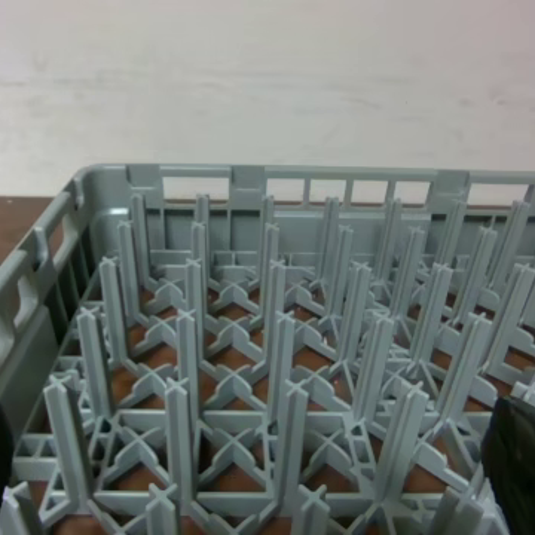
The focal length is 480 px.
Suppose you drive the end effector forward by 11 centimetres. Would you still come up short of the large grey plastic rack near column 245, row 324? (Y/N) Y
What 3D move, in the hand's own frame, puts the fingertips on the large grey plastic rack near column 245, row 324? 0.3 centimetres right, 12.4 centimetres down, 24.7 centimetres forward
